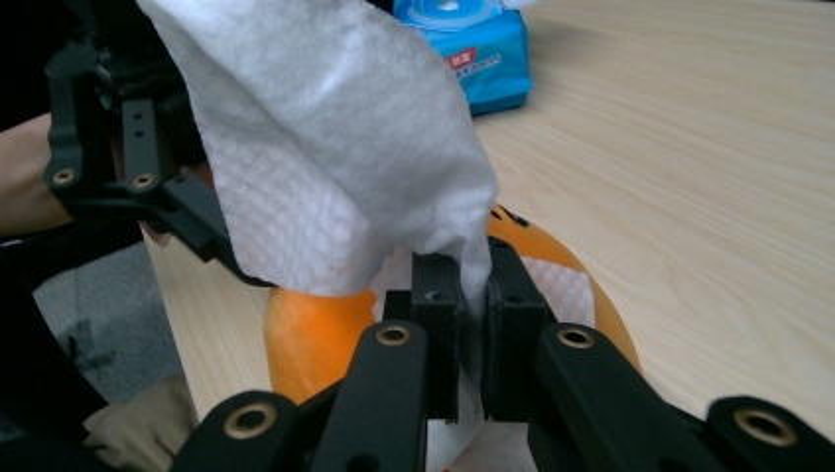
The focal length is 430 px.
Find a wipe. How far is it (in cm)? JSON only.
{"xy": [325, 148], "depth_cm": 7.5}
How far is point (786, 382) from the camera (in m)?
0.184
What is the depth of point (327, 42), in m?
0.071
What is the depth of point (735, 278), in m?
0.221
